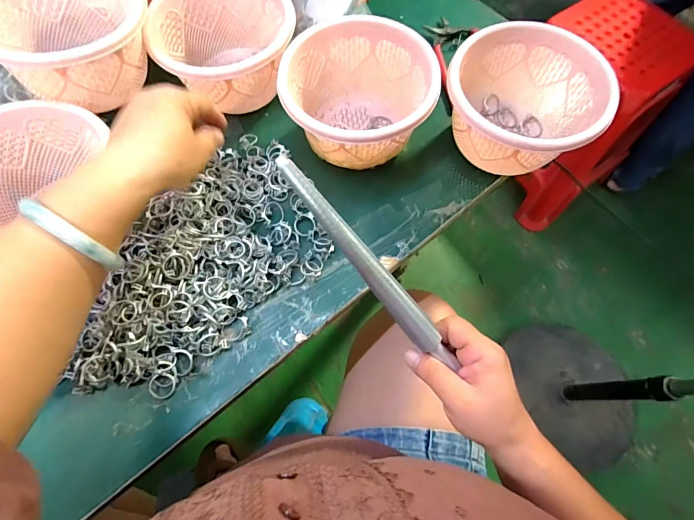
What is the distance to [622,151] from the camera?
105.2cm

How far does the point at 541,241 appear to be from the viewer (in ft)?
3.736

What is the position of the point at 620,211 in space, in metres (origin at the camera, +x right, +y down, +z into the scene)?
(0.874, -0.156, 1.200)

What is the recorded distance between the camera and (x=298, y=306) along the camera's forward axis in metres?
0.360

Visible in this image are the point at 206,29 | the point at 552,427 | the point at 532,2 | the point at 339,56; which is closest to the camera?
the point at 339,56

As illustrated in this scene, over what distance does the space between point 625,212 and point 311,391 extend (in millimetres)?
1149

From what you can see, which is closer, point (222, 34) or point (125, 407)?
point (125, 407)

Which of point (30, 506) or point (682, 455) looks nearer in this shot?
point (30, 506)

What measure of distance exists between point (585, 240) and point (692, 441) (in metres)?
0.574

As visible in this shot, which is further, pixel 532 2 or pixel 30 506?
pixel 532 2

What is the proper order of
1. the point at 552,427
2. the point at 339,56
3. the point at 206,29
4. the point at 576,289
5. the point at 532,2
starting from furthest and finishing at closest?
the point at 532,2 → the point at 576,289 → the point at 552,427 → the point at 206,29 → the point at 339,56

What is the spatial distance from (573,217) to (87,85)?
1.223 meters

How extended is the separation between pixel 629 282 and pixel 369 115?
1.028m

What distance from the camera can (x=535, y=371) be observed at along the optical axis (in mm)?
1009

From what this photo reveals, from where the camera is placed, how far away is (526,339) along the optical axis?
3.459 ft

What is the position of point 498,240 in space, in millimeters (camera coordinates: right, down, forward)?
(467, -61, 1155)

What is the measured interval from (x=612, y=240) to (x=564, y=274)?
0.159 metres

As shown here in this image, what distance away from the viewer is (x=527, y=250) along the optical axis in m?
1.137

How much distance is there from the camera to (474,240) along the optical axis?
3.783 feet

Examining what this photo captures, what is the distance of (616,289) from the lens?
1094mm

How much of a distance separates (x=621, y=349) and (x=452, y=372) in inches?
41.29

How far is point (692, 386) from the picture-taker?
0.604m

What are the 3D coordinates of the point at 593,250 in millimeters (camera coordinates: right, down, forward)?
(732, -29, 1117)
